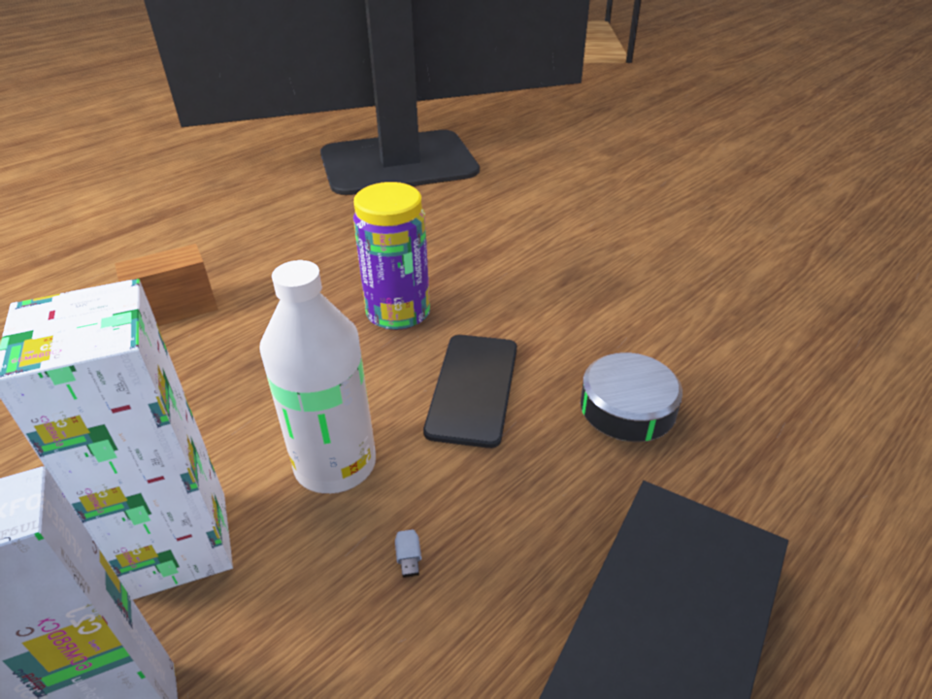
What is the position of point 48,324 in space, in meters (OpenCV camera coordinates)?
(-0.228, -0.013, 0.358)

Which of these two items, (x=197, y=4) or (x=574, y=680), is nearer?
(x=574, y=680)

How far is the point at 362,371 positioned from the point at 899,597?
1.340ft

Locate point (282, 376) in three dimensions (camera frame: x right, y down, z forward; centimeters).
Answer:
(-12.5, 1.8, 44.8)

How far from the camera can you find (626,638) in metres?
0.401

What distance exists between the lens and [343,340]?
45.3cm

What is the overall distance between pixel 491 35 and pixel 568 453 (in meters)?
0.639

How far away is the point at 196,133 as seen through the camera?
109.2cm

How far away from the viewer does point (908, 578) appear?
1.526 feet

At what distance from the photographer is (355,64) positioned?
0.888 metres

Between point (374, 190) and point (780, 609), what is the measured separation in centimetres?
48.1

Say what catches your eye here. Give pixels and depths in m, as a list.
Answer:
- USB stick (408,552): 0.475 m
- monitor (364,69): 0.895 m

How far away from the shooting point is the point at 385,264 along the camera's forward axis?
0.627 m

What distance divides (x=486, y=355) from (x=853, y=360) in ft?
1.179

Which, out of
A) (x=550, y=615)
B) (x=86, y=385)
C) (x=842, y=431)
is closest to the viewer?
(x=86, y=385)

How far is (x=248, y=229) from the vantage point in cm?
84.8

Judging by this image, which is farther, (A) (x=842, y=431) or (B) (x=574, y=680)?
(A) (x=842, y=431)

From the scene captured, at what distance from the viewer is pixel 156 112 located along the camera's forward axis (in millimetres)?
1168
